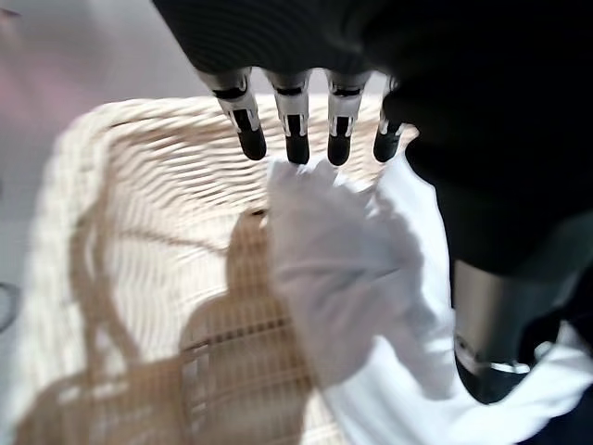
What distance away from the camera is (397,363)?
16.2cm

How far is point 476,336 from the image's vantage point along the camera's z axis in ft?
0.266

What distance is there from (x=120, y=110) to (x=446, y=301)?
0.681ft

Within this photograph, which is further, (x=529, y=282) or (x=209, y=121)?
(x=209, y=121)

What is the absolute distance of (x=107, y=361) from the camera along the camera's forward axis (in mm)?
124

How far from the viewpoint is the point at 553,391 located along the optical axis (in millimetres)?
162

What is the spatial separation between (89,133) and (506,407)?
259mm

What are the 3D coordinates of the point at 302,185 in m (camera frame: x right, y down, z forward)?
(0.000, -0.037, 0.204)

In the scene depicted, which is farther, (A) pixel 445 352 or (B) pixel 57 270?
(A) pixel 445 352

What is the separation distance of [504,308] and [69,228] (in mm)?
156

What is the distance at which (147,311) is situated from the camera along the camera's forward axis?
0.515ft

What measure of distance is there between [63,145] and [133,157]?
1.24 inches

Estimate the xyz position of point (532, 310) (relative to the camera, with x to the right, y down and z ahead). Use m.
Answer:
(0.054, 0.017, 0.069)

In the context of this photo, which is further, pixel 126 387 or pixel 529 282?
pixel 126 387

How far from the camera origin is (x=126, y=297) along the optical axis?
0.478 feet

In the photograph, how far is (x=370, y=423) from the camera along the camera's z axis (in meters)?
0.154

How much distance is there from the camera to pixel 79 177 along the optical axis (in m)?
0.133

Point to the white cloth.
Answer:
[343, 249]
